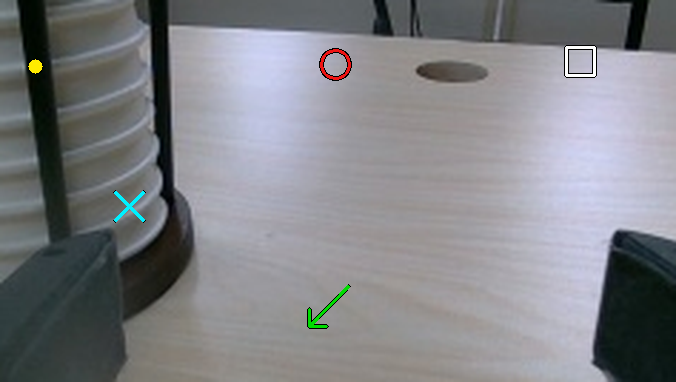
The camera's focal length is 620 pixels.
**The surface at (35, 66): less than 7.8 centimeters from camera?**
No

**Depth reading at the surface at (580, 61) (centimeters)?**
About 46.3 centimeters

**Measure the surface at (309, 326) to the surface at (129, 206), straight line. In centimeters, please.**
About 7.2 centimeters

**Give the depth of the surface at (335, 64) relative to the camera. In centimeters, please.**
About 45.7 centimeters

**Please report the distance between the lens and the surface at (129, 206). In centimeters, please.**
About 20.3 centimeters

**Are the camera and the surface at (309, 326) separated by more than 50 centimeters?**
No

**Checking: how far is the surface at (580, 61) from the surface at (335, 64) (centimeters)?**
About 17.7 centimeters

